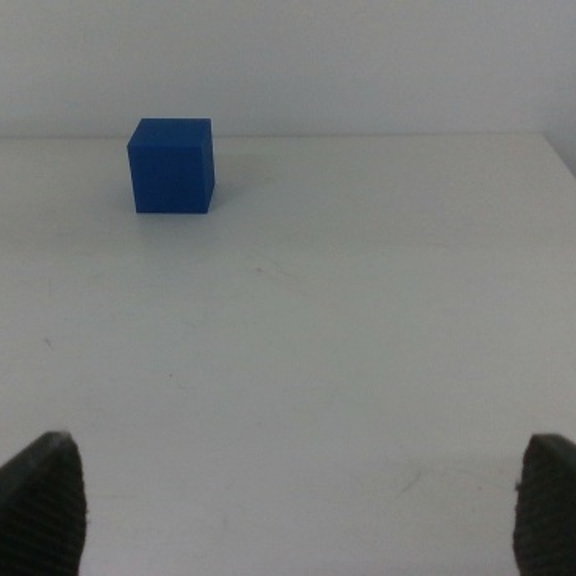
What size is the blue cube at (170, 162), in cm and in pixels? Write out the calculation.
Physical size: about 6.7 cm
Edge pixels: (170, 119), (170, 212)
Size in the image = 212 - 119 = 93 px
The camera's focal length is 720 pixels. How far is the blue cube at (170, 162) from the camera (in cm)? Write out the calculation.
Distance = focal length * physical size / size in the image = 720 * 6.7 / 93 = 51.9 cm
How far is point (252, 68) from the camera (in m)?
0.614
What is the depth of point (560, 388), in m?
0.355
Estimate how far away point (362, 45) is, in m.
0.600
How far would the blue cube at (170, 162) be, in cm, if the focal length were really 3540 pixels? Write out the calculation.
Distance = focal length * physical size / size in the image = 3540 * 6.7 / 93 = 255.0 cm
